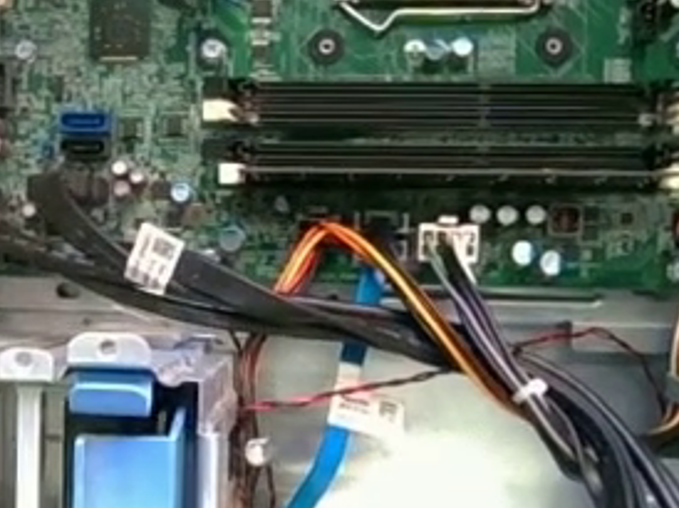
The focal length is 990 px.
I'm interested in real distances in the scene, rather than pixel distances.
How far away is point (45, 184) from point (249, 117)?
0.238ft

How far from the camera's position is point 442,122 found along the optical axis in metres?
0.33

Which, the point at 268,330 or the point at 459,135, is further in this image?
the point at 459,135

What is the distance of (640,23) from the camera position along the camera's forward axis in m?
0.34

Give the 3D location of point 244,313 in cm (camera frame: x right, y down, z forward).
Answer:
(-2.7, 1.7, 27.9)

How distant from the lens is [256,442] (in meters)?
0.28

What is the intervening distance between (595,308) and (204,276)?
0.485 feet

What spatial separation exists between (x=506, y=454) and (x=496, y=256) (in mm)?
74

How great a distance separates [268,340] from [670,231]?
141mm

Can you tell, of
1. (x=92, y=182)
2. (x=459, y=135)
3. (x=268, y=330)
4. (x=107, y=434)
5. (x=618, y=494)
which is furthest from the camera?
(x=459, y=135)

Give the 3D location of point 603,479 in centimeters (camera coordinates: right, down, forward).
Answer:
(7.1, 6.2, 27.4)

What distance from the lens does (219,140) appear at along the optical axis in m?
0.34

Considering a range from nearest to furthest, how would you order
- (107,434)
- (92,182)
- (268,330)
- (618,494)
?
1. (107,434)
2. (618,494)
3. (268,330)
4. (92,182)

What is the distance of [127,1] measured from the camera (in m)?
0.34

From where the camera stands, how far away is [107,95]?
339mm

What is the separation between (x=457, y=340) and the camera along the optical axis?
0.941 feet

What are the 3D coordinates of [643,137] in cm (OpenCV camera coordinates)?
(9.7, -3.7, 33.8)

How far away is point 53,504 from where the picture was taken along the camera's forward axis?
20.6 cm

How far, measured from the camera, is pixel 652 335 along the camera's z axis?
348mm

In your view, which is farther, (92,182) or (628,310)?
(628,310)

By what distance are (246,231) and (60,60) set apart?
8.9 centimetres

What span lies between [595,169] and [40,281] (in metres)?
0.19

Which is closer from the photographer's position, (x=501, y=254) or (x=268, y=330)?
(x=268, y=330)
